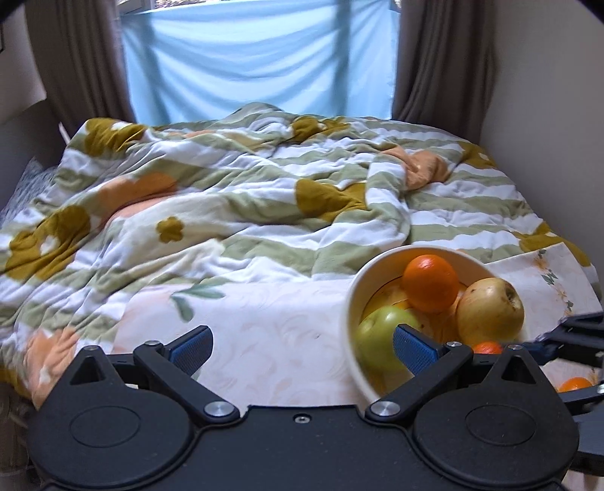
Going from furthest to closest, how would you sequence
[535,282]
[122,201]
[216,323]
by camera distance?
[122,201] > [535,282] > [216,323]

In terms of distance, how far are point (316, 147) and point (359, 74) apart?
24.58 inches

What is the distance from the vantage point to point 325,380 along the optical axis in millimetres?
225

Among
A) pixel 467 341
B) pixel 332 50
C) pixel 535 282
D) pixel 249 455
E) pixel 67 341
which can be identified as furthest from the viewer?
pixel 332 50

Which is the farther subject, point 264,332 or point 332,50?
point 332,50

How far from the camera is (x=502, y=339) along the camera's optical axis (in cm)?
19.5

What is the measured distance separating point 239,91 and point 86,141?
2.472 feet

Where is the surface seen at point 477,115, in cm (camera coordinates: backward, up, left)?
(-99.9, 69.9, -82.2)

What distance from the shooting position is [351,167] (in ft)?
2.495

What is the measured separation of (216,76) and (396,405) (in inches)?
56.31

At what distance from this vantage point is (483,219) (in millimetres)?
632

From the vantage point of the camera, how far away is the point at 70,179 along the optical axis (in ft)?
2.157

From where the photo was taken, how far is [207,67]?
1.031 m

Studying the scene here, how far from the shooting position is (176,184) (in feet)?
2.278

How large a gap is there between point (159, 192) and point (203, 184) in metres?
0.127

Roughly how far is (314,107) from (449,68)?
2.268ft

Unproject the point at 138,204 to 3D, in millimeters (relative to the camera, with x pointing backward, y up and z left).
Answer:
(-632, 154, 425)

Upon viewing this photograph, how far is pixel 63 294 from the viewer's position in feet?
1.620

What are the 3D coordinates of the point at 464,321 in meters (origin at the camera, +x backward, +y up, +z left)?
(-0.217, -0.051, -0.143)

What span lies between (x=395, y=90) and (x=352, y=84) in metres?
0.212

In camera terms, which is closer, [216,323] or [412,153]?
[216,323]

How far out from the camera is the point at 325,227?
1.993 ft

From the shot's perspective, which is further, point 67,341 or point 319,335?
point 67,341
